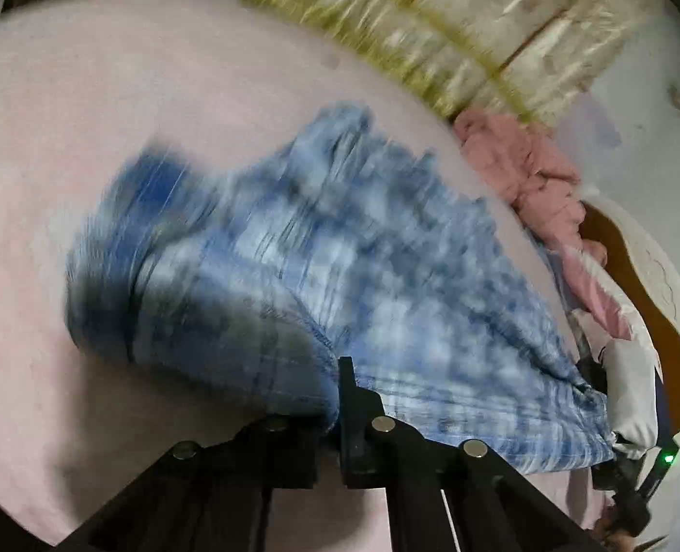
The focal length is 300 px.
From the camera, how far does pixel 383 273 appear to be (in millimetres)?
204

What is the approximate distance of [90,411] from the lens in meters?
0.073

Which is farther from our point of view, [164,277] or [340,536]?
[340,536]

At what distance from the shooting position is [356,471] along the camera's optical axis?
0.063 metres

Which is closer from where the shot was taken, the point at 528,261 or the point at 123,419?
the point at 123,419

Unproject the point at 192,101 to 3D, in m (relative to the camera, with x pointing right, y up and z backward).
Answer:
(-0.130, 0.158, -0.208)

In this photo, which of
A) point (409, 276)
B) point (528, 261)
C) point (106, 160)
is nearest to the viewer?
point (106, 160)

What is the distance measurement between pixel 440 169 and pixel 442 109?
81.3cm

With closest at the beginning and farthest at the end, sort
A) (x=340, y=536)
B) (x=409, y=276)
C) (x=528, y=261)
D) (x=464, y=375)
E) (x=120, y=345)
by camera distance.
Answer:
(x=120, y=345) → (x=340, y=536) → (x=464, y=375) → (x=409, y=276) → (x=528, y=261)

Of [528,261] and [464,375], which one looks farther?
[528,261]

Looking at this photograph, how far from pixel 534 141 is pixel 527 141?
34 millimetres

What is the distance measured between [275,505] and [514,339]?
0.281 meters

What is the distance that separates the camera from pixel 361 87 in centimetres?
61.9

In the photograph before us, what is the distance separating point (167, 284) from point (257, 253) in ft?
0.233

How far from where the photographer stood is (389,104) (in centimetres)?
67.0

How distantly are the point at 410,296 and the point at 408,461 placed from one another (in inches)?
6.10

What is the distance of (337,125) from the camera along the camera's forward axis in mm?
282

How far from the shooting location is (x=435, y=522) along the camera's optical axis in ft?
0.135

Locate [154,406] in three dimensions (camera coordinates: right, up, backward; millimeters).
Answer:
(-72, -51, -92)

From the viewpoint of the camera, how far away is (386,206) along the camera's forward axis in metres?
0.260

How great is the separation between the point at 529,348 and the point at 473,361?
0.133 meters

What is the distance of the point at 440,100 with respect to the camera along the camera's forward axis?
3.665 ft

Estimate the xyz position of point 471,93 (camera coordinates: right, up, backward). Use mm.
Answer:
(593, 819, -1053)
